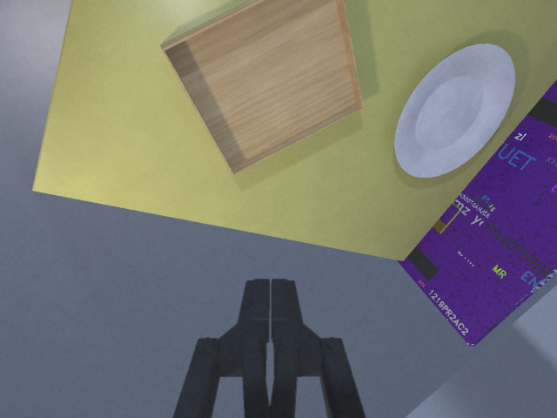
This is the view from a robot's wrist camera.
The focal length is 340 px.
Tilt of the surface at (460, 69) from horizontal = 18°
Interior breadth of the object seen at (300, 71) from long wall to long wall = 18cm
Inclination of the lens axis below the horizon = 47°
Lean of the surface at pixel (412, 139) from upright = 72°
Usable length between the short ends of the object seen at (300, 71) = 21cm
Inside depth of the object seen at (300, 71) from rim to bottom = 2cm
